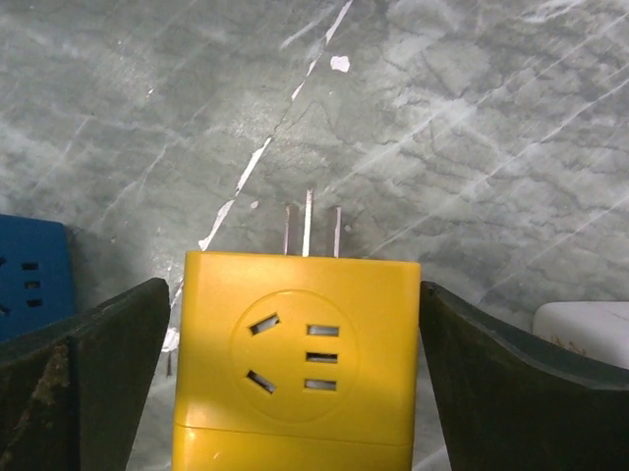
Seen from the camera, the surface at (189, 56) lies at a depth of 160 mm.
The distance from the camera to the surface at (520, 440) is 76 mm.
distance from the surface at (437, 139) to the surface at (189, 56) is roughly 98 mm
The surface at (437, 139) is at a depth of 155 mm.
The surface at (363, 365) appears at a camera distance of 101 mm.
The distance from the camera to the surface at (381, 82) is 155 mm.
The distance separating the surface at (357, 162) and the surface at (229, 150) is roughly 48 mm.
The scene depth at the surface at (229, 150) is 161 mm.
